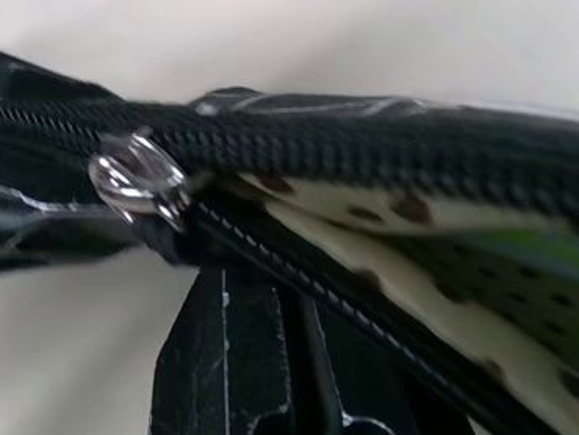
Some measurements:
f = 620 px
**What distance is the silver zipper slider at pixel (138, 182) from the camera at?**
That's 6.0 cm.

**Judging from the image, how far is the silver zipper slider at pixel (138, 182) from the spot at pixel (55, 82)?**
roughly 2.9 cm

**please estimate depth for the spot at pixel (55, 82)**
7.9 cm from the camera.

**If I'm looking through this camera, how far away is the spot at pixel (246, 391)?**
Estimated at 5.9 cm.

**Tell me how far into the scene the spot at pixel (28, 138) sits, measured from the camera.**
6.5 cm from the camera.

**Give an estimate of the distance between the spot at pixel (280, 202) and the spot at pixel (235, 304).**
Straight line: 1.3 cm.

